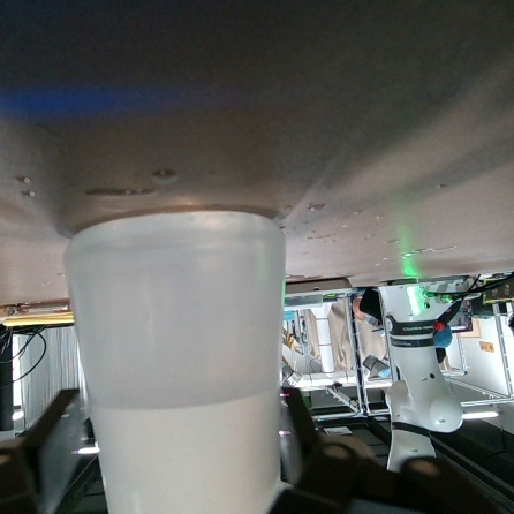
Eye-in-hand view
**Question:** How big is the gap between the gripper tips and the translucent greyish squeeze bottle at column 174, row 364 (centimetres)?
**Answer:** Approx. 5.5 centimeters.

